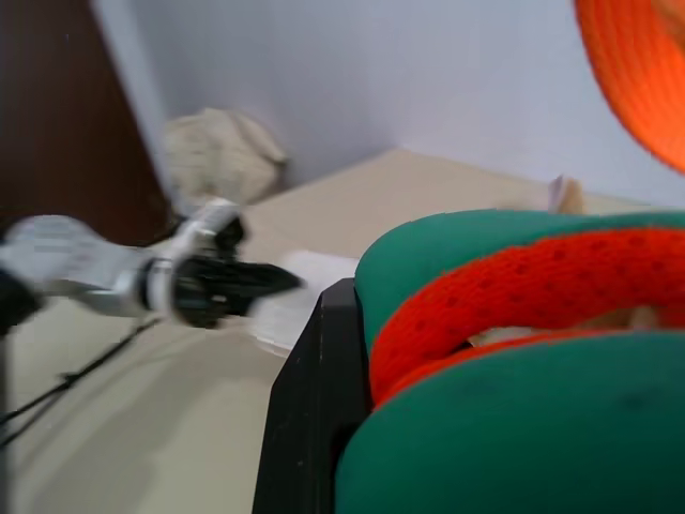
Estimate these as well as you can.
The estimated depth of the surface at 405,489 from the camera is 5 cm.
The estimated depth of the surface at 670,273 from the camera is 7 cm.
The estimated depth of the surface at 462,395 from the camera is 6 cm.
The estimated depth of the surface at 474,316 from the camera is 7 cm.
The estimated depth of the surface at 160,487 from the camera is 33 cm.
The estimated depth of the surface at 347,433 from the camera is 6 cm.
